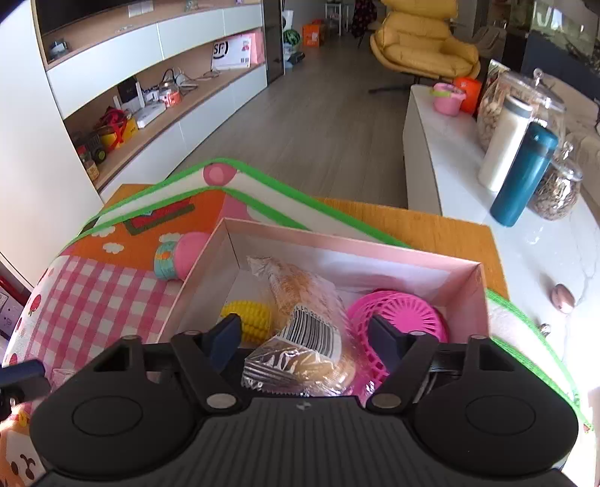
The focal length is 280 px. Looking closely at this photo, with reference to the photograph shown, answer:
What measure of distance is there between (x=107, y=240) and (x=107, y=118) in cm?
104.3

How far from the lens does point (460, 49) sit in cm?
129.8

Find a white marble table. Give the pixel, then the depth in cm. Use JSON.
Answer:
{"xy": [461, 180], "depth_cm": 54.4}

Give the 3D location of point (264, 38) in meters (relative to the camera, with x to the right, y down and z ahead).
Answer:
(-0.305, -1.638, 1.663)

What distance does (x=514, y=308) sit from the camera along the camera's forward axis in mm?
221

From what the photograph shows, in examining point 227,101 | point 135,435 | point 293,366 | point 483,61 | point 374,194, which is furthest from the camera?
point 483,61

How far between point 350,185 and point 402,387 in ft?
3.752

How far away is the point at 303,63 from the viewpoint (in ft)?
8.288

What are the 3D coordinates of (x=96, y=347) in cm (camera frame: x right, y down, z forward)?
(-19.4, 8.9, 19.7)

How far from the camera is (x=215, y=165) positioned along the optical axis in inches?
13.24

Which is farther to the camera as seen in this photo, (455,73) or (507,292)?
(455,73)

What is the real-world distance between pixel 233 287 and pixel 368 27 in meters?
4.171

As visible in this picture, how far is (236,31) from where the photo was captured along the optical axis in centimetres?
133.0

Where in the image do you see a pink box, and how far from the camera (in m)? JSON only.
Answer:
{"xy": [461, 279], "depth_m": 0.183}

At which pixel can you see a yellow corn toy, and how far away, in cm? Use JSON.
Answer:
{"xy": [249, 318], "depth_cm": 19.1}

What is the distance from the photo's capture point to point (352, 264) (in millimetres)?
202

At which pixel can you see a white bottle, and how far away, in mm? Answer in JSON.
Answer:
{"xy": [504, 144], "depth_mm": 435}

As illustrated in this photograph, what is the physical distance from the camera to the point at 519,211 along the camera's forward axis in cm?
41.9

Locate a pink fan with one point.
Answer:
(398, 322)

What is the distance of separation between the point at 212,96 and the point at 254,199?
1.431 metres

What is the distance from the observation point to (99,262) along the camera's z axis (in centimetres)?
25.4

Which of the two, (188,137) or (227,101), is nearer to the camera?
(188,137)

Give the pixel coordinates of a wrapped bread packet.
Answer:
(304, 311)
